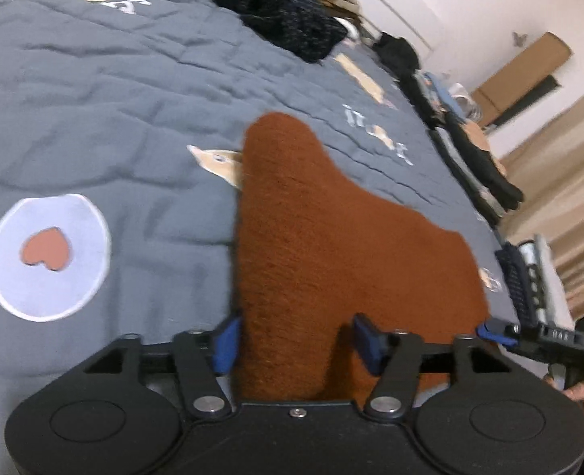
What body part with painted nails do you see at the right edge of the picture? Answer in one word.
Hand

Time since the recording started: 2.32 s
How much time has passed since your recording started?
2.32 seconds have passed since the recording started.

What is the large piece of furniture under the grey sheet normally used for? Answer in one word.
Sleeping

How much distance separates the camera from the spot at pixel (214, 270)? No need to be exact.
164 mm

Would you say the grey bed located at (108, 120) or the spot at pixel (113, 65) is farther from the camera?
the spot at pixel (113, 65)

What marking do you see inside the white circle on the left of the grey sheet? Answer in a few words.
A reddish-brown heart shape

How far does the camera sit from the spot at pixel (59, 217)? No need to be exact.
119 mm

